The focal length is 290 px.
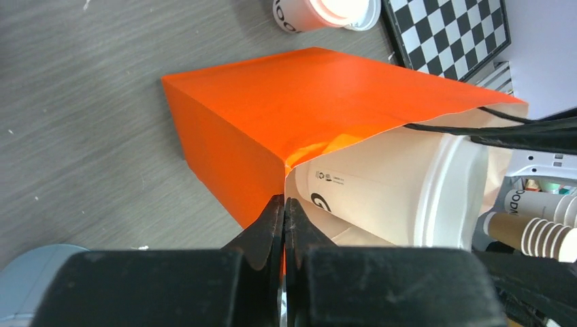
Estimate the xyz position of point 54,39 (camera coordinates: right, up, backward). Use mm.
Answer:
(-245, 132, -304)

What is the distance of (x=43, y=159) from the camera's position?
315 mm

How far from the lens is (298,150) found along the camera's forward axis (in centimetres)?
13.4

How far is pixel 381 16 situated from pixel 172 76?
1.169 feet

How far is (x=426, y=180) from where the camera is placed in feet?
0.53

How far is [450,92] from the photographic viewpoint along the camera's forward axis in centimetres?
20.9

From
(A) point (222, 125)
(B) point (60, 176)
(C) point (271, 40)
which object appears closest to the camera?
(A) point (222, 125)

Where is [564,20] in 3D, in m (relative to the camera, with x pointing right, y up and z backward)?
(0.529, 0.278, -0.560)

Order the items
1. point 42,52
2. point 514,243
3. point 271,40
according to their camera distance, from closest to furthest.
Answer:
point 42,52 → point 271,40 → point 514,243

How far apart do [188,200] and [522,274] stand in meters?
0.35

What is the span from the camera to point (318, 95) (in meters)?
0.21

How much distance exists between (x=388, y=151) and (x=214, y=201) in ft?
0.94

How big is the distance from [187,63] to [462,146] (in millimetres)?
323

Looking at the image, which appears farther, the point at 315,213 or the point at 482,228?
the point at 482,228

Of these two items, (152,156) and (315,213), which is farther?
(152,156)

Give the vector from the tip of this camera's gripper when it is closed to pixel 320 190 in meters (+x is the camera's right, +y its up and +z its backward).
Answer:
(0.027, -0.001, -0.073)

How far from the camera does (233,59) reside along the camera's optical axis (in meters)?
0.39

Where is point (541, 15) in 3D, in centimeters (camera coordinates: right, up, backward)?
(50.6, 29.9, -58.1)

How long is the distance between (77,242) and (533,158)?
0.62m

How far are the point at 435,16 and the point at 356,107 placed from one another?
0.46 metres

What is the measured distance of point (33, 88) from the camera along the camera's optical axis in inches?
11.91

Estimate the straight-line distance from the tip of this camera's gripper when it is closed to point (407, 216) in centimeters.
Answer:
7.4

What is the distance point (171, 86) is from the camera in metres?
0.31

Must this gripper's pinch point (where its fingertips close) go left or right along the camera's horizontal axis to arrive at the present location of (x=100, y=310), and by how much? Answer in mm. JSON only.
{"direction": "left", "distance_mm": 17}

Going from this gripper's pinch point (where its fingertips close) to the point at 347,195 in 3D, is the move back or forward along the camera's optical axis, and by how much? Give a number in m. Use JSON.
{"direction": "forward", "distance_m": 0.053}

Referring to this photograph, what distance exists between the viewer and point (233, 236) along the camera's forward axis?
43.2cm

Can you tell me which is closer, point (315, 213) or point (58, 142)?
point (315, 213)
